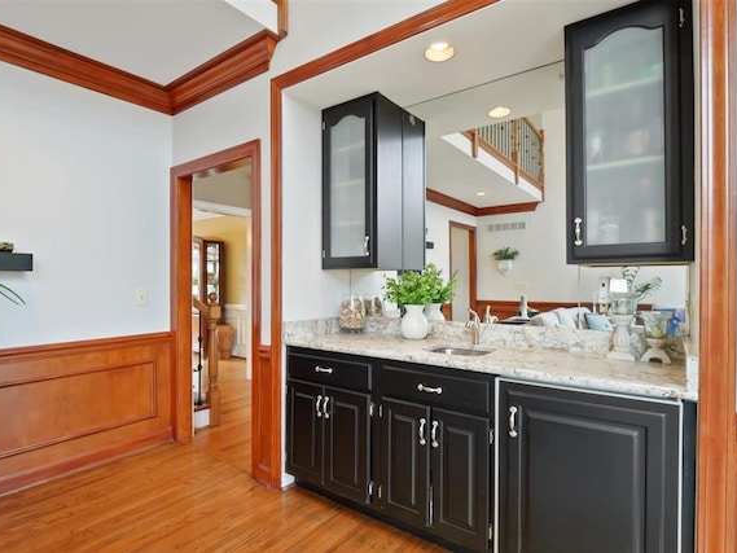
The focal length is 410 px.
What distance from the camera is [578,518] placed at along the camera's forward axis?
1540 millimetres

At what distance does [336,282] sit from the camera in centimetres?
295

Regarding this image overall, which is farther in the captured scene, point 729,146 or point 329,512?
point 329,512

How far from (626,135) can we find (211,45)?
248 centimetres

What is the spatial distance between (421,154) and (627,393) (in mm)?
1938

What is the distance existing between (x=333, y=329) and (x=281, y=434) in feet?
2.42

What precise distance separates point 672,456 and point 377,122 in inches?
84.7

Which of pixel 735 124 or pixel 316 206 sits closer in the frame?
pixel 735 124

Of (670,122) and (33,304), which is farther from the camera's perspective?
(33,304)

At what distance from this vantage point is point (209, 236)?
24.8 feet

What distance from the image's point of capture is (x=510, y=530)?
1699mm

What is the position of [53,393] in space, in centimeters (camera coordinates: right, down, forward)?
(-207, 77, 280)

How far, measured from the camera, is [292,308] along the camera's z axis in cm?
264

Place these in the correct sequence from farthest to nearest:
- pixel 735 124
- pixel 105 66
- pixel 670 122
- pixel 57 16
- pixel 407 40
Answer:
pixel 105 66, pixel 57 16, pixel 407 40, pixel 670 122, pixel 735 124

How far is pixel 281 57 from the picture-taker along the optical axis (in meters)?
2.58

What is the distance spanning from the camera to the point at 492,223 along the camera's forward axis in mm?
2660

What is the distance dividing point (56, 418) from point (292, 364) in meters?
1.66

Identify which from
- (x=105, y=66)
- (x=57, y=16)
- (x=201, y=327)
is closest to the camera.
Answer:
(x=57, y=16)

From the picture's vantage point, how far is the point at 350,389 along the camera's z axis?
2266 mm

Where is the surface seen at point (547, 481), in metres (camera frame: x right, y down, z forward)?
(0.71, 0.81, 1.61)

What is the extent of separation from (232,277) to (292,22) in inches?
215

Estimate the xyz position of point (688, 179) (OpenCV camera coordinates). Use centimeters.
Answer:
(123, -37, 155)

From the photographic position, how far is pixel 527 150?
8.30ft
